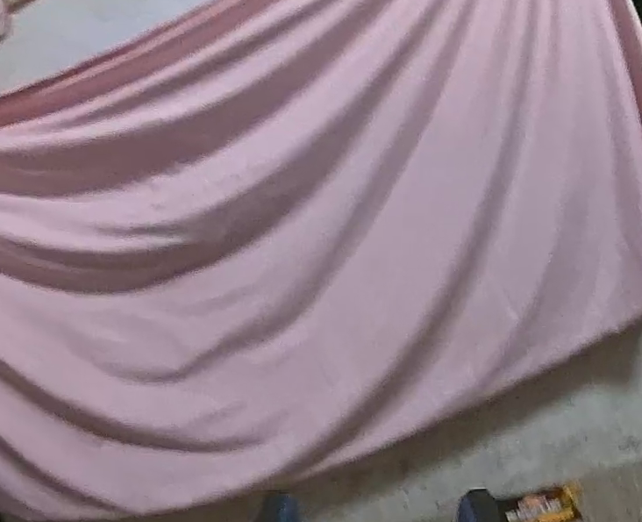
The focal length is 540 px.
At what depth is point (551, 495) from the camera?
1.029 meters

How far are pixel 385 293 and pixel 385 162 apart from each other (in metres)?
0.244

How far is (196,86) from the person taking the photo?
99.3cm

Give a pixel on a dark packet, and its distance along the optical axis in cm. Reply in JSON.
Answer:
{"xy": [541, 509], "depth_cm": 99.1}

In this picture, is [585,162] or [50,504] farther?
[50,504]

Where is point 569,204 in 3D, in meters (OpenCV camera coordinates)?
(0.462, -0.121, 0.940)

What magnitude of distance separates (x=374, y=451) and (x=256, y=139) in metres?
0.680

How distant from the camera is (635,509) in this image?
34.81 inches

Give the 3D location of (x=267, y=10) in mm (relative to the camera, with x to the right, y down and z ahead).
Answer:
(-112, -498, 978)

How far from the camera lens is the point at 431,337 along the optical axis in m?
0.975

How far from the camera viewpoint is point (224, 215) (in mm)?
1005

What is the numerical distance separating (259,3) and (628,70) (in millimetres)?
729

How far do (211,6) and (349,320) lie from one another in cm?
68.4

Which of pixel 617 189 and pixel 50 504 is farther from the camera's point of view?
pixel 50 504

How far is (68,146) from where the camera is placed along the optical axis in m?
1.001

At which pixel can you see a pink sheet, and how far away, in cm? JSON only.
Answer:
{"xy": [269, 219], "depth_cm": 101.2}

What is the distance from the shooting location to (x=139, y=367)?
1.022 metres

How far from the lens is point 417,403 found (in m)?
0.986
